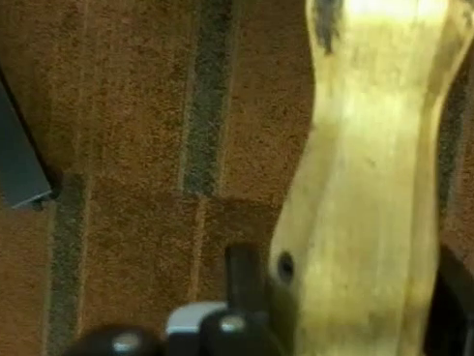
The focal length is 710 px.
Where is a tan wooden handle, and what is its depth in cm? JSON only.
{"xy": [379, 103], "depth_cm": 13.8}
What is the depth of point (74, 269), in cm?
109.0
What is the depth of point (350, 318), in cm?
14.3
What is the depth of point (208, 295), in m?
1.05
